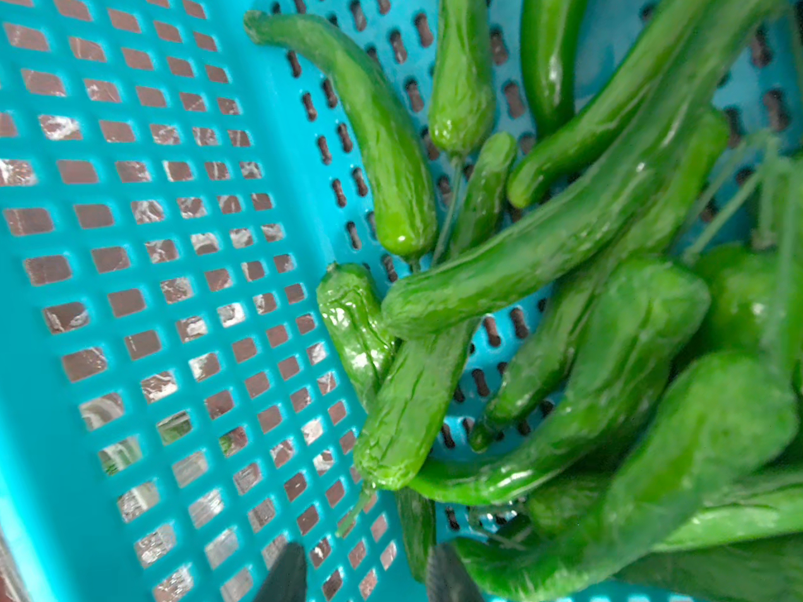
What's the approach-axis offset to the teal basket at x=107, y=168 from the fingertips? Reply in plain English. That'd be 2.1 inches.
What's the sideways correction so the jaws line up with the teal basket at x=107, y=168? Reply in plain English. It comes to 2.7 inches left.
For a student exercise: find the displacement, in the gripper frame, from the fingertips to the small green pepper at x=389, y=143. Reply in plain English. Shift 0.2 inches right, 3.0 inches up and 2.9 inches forward.
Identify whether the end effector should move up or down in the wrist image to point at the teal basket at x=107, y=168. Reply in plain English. I'd say up.
